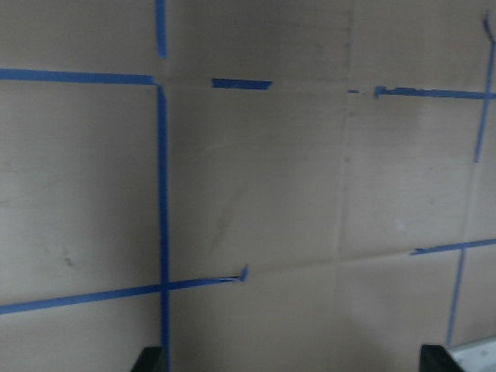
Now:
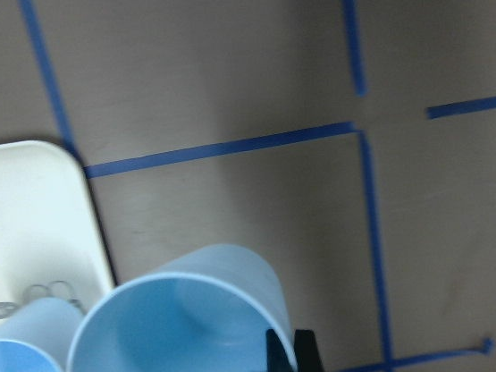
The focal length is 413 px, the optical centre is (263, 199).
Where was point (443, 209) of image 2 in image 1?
[218, 161]
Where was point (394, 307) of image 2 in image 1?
[174, 235]
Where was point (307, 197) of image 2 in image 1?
[110, 129]
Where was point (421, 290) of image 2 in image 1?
[197, 224]
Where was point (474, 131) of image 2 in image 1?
[245, 105]
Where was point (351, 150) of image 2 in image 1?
[150, 98]
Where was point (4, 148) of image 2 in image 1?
out of view
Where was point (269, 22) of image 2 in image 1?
out of view
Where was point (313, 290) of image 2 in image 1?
[106, 210]
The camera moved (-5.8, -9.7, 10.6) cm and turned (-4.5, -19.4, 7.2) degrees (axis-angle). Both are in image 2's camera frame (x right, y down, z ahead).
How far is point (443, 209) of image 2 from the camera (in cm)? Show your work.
Match in image 1: (218, 161)
Lens distortion: small
Corrected for the turn = (218, 161) rotated by (4.5, 19.4, -7.2) degrees = (353, 124)
Shift in x = 353 − 443 = -90 px
Pixels from centre = 353 − 263 = 90 px
Depth = (focal length × move right − pixels from centre × move ahead) ÷ shift = (413 × (-5.8) − 90 × 10.6) ÷ (-90) = (-2395.4 − 954) ÷ (-90) = -3349.4 ÷ (-90) = 37.2 cm
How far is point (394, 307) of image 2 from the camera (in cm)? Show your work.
Match in image 1: (174, 235)
Lens distortion: small
Corrected for the turn = (174, 235) rotated by (4.5, 19.4, -7.2) degrees = (318, 204)
Shift in y = 204 − 307 = -103 px
Pixels from centre = 204 − 199 = 5 px
Depth = (focal length × move down − pixels from centre × move ahead) ÷ shift = (413 × (-9.7) − 5 × 10.6) ÷ (-103) = (-4006.1 − 53) ÷ (-103) = -4059.1 ÷ (-103) = 39.4 cm
